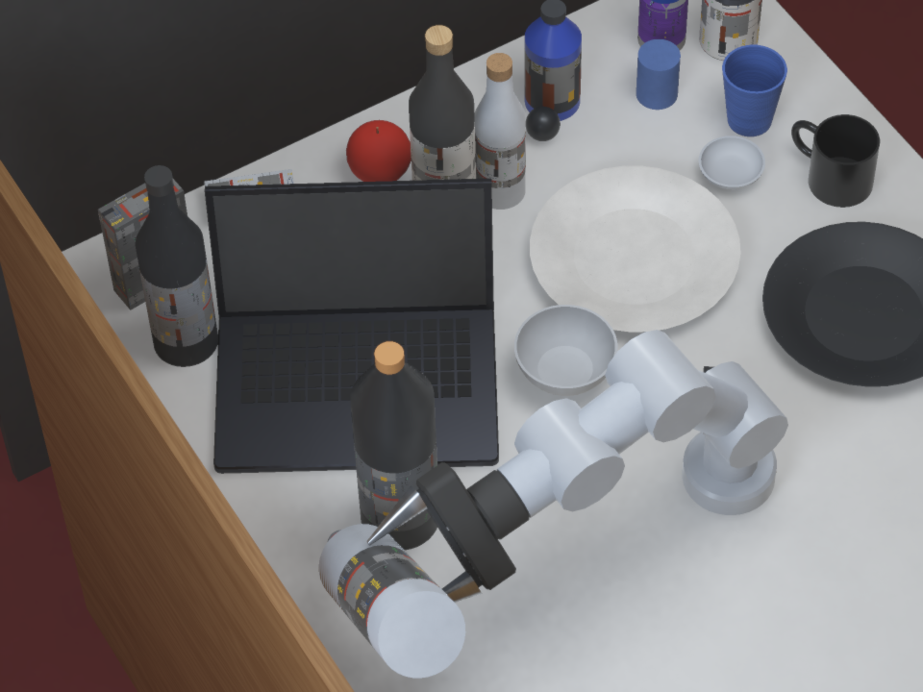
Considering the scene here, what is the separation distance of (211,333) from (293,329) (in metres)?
0.098

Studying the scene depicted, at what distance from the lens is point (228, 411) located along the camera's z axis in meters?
3.167

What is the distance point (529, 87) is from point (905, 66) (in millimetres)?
1291

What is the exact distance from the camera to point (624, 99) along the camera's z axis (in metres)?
3.447

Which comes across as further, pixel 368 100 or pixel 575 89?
pixel 368 100

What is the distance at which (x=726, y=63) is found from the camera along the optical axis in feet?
11.021

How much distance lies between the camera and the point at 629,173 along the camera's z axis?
3.353 meters

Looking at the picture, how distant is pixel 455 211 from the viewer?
10.296ft

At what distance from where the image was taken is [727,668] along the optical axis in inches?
117.09

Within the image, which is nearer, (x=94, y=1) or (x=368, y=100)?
(x=94, y=1)

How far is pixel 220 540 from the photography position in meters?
2.860

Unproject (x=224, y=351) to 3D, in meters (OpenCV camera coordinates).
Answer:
(-0.274, 0.006, 3.217)

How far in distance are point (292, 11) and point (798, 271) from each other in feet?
2.640

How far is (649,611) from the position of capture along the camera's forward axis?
301.7 centimetres

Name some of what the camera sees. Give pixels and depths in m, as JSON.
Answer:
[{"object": "bowl", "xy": [564, 349], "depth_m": 3.219}, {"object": "bottle", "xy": [391, 602], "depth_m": 2.675}]

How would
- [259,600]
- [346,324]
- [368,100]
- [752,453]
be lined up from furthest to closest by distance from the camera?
[368,100], [346,324], [752,453], [259,600]

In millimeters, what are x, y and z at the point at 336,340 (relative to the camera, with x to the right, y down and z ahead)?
(-144, -6, 3222)

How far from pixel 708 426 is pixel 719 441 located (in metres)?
0.059
